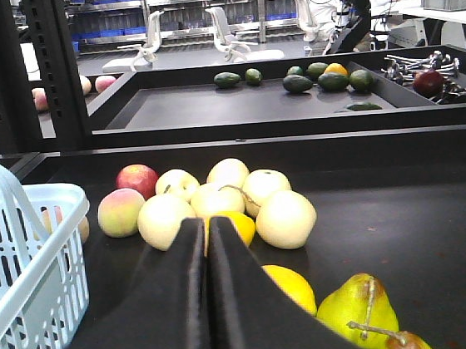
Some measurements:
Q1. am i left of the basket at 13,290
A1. no

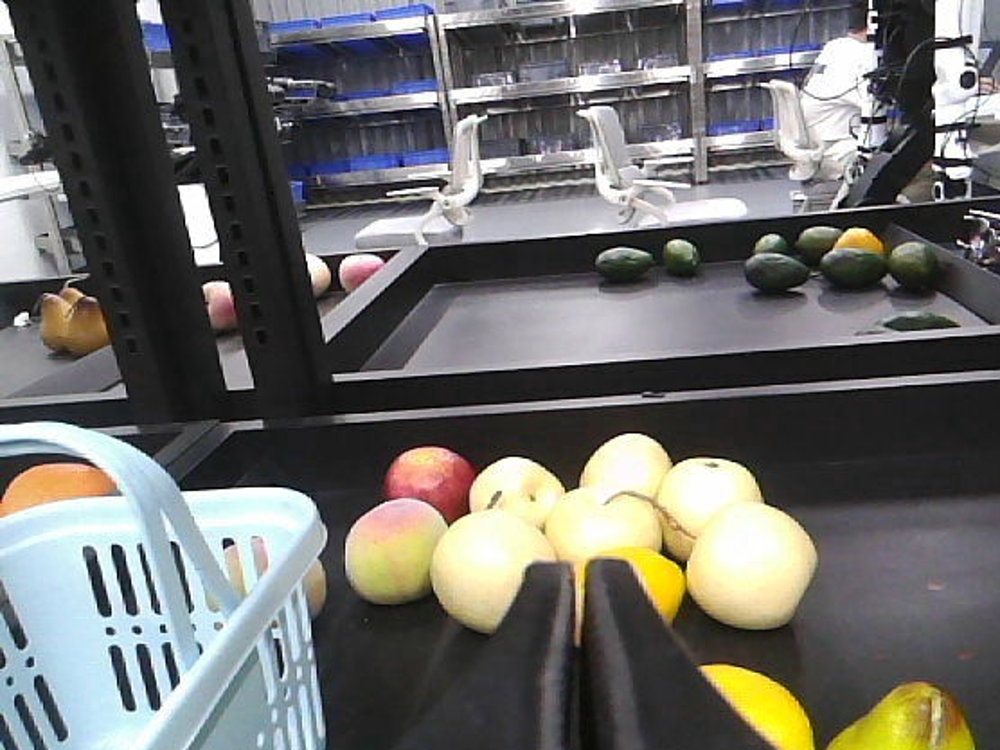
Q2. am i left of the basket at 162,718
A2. no

